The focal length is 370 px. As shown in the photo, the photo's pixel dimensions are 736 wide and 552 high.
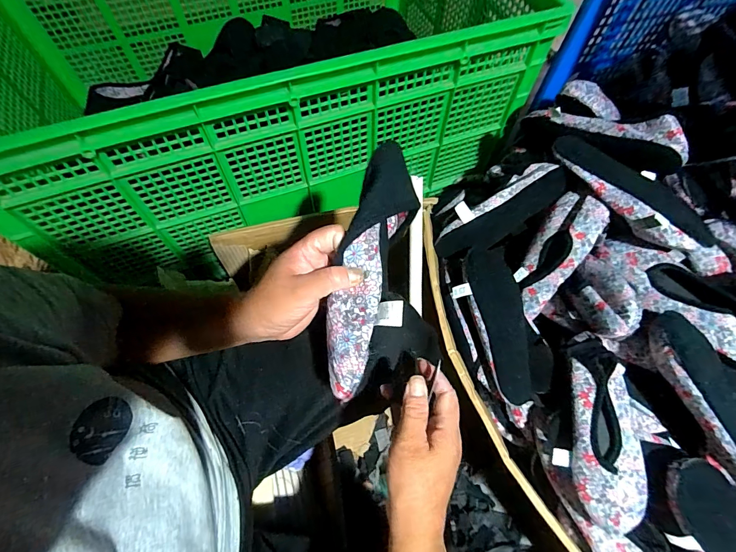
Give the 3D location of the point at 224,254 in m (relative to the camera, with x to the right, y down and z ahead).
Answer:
(-0.276, -0.041, 0.720)

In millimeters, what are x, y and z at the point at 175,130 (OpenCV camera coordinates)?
(-284, -214, 552)

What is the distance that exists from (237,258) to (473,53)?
56.1 cm

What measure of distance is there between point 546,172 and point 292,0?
89.8 cm

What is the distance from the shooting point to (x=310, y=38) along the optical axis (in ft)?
3.277

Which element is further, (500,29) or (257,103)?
(500,29)

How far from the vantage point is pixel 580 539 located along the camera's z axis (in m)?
0.537

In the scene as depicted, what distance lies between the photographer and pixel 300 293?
31.7 centimetres

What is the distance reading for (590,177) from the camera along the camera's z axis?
1.914 ft

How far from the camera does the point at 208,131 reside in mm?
579

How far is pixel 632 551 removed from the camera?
0.500m

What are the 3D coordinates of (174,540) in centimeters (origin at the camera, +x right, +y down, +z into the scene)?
(-14.6, 20.0, 28.4)

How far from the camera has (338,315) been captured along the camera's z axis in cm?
33.2

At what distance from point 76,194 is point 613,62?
1.023 metres

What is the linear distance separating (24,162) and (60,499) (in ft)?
1.649

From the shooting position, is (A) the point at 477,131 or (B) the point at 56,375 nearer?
(B) the point at 56,375

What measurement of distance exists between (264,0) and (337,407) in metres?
1.106

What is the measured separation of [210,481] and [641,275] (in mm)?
643

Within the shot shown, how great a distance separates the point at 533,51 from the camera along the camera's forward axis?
691 mm

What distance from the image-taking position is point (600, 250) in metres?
0.628

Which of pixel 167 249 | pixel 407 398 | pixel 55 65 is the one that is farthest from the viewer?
pixel 55 65

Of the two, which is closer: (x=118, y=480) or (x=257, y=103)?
(x=118, y=480)

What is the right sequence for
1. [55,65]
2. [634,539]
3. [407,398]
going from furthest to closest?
[55,65] > [634,539] > [407,398]
